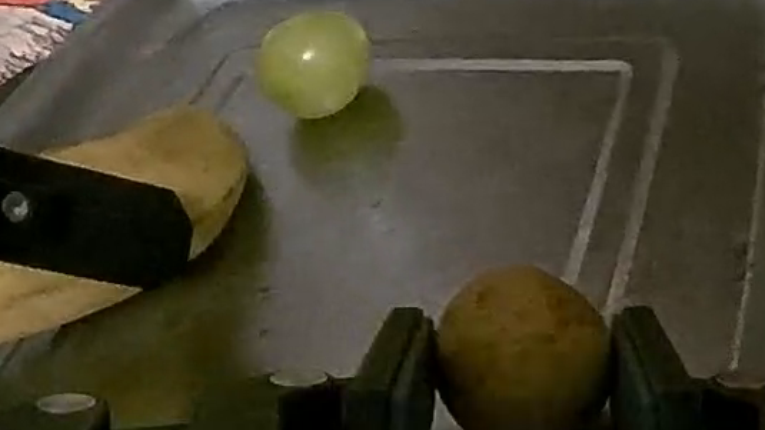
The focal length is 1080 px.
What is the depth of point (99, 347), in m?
0.20
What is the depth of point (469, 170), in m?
0.22
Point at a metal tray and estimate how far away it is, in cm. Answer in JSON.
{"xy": [617, 97], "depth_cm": 23.2}
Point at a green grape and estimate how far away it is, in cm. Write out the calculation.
Pixel: (313, 59)
Opposite edges: (256, 65), (369, 65)
Size in pixels = 369 - 256 = 113 px
Actual size ~ 2.7 cm
Distance = focal length * actual size / size in pixels = 1080 * 2.7 / 113 = 25.8 cm
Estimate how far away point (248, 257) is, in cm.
21.1
